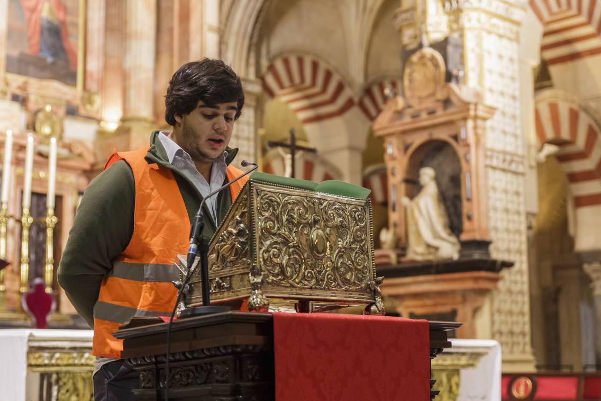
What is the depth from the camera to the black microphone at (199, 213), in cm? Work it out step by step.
Edges: (256, 163), (186, 269)
Real size across the view ≈ 25.8 cm
Size in pixels = √((256 - 186)² + (269 - 163)²) = 127 px
Focal length ≈ 940 px
Distance = focal length × real size / size in pixels = 940 × 25.8 / 127 = 191.0 cm
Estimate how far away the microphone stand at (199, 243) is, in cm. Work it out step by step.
Edges: (255, 163), (174, 313)
Real size across the view ≈ 34.7 cm
Size in pixels = √((255 - 174)² + (313 - 163)²) = 170 px
Distance = focal length × real size / size in pixels = 940 × 34.7 / 170 = 191.9 cm
